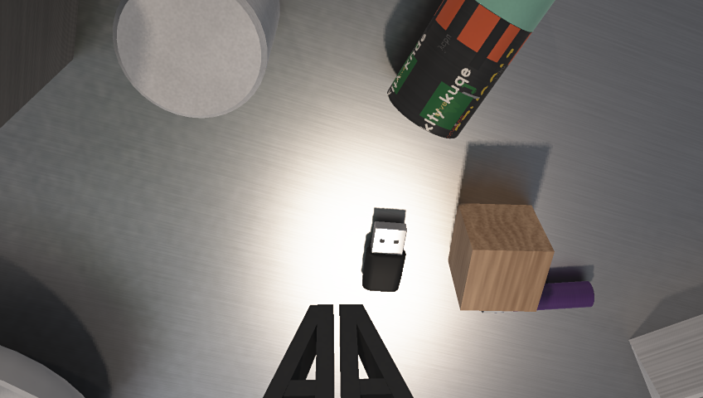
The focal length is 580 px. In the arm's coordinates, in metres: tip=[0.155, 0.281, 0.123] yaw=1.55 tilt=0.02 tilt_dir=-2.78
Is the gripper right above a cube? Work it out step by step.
Cube: at (498, 257)
Where the gripper would land: (336, 61)
Offset right in the image ~ 0.053 m
Offset up in the image ~ -0.058 m
Image right, in the arm's axes = (cos(yaw), sin(yaw)) = (cos(1.55), sin(1.55)) = (0.021, 1.000)
Image up, in the arm's axes = (-sin(yaw), cos(yaw)) = (-1.000, 0.021)
Move = offset right * image right + offset up * image up = 0.053 * (0.021, 1.000) + (-0.058) * (-1.000, 0.021) = (0.059, 0.052) m
Target = tip + move = (0.155, 0.281) + (0.059, 0.052) = (0.214, 0.333) m
Length of the move = sqrt(0.059**2 + 0.052**2) = 0.079 m
Lined up (within 0.02 m)? 0.079 >= 0.02, so no
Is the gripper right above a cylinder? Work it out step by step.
Cylinder: at (196, 51)
Where the gripper would land: (336, 61)
Offset right in the image ~ -0.034 m
Offset up in the image ~ 0.017 m
Image right, in the arm's axes = (cos(yaw), sin(yaw)) = (cos(1.55), sin(1.55)) = (0.021, 1.000)
Image up, in the arm's axes = (-sin(yaw), cos(yaw)) = (-1.000, 0.021)
Move = offset right * image right + offset up * image up = -0.034 * (0.021, 1.000) + 0.017 * (-1.000, 0.021) = (-0.018, -0.034) m
Target = tip + move = (0.155, 0.281) + (-0.018, -0.034) = (0.137, 0.247) m
Length of the move = sqrt((-0.018)**2 + (-0.034)**2) = 0.038 m
Lined up (within 0.02 m)? 0.038 >= 0.02, so no
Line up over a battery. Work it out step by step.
Battery: at (462, 60)
Where the gripper would land: (336, 61)
Offset right in the image ~ 0.034 m
Offset up in the image ~ 0.010 m
Image right, in the arm's axes = (cos(yaw), sin(yaw)) = (cos(1.55), sin(1.55)) = (0.021, 1.000)
Image up, in the arm's axes = (-sin(yaw), cos(yaw)) = (-1.000, 0.021)
Move = offset right * image right + offset up * image up = 0.034 * (0.021, 1.000) + 0.010 * (-1.000, 0.021) = (-0.009, 0.034) m
Target = tip + move = (0.155, 0.281) + (-0.009, 0.034) = (0.146, 0.315) m
Length of the move = sqrt((-0.009)**2 + 0.034**2) = 0.035 m
Lined up before the move (within 0.02 m)? 0.035 >= 0.02, so no
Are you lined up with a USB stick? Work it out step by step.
USB stick: at (385, 257)
Where the gripper would land: (336, 61)
Offset right in the image ~ 0.018 m
Offset up in the image ~ -0.074 m
Image right, in the arm's axes = (cos(yaw), sin(yaw)) = (cos(1.55), sin(1.55)) = (0.021, 1.000)
Image up, in the arm's axes = (-sin(yaw), cos(yaw)) = (-1.000, 0.021)
Move = offset right * image right + offset up * image up = 0.018 * (0.021, 1.000) + (-0.074) * (-1.000, 0.021) = (0.074, 0.016) m
Target = tip + move = (0.155, 0.281) + (0.074, 0.016) = (0.229, 0.297) m
Length of the move = sqrt(0.074**2 + 0.016**2) = 0.076 m
Lined up (within 0.02 m)? 0.076 >= 0.02, so no
